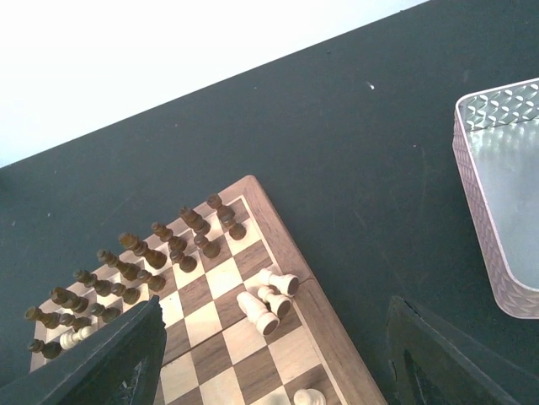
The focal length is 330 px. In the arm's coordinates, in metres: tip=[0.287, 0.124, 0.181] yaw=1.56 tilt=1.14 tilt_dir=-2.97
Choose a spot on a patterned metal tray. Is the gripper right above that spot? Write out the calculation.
Patterned metal tray: at (497, 120)
Where the gripper would land: (361, 392)
Gap right in the picture ≈ 0.152 m
Gap up in the picture ≈ 0.206 m
Picture right, in the arm's axes = (cos(yaw), sin(yaw)) = (cos(1.56), sin(1.56)) = (0.011, 1.000)
Picture up, in the arm's axes = (-sin(yaw), cos(yaw)) = (-1.000, 0.011)
Move = gap right × picture right + gap up × picture up = 0.152 × (0.011, 1.000) + 0.206 × (-1.000, 0.011) = (-0.204, 0.154) m
New position = tip + move = (0.287, 0.124) + (-0.204, 0.154) = (0.083, 0.278) m
Length of the move = √((-0.204)² + 0.154²) = 0.256 m
Lined up (within 0.02 m)? 0.256 ≥ 0.02, so no
